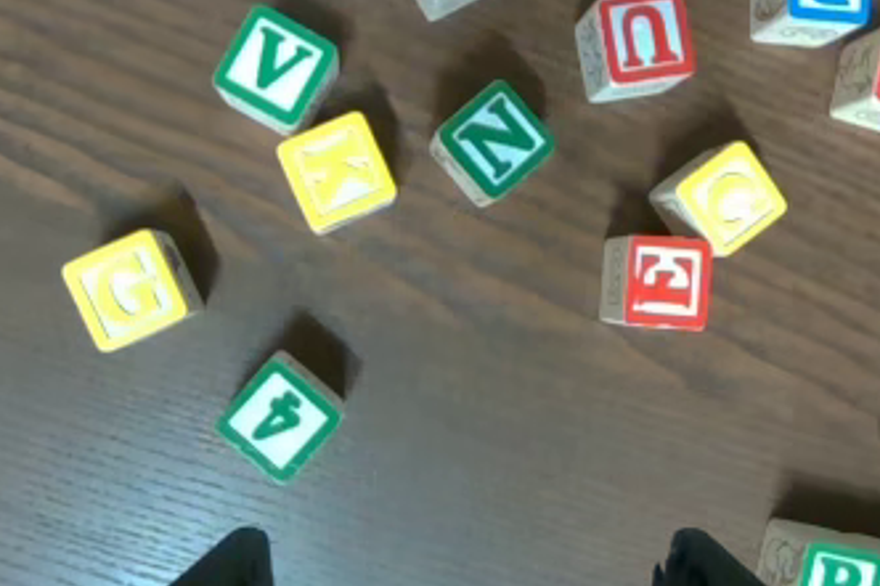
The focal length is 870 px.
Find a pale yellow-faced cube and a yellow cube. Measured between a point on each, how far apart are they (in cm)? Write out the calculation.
Pale yellow-faced cube: at (722, 202), depth ≈ 29.0 cm
Yellow cube: at (332, 157), depth ≈ 27.5 cm
Offset across the image ≈ 13.0 cm
Depth offset = 29.0 - 27.5 = 1.5 cm
Distance = √(offset across the image² + depth offset²) = √(13.0² + 1.5²) = 13.1 cm
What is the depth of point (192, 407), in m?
0.30
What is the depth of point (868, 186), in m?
0.33
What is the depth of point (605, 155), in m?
0.32
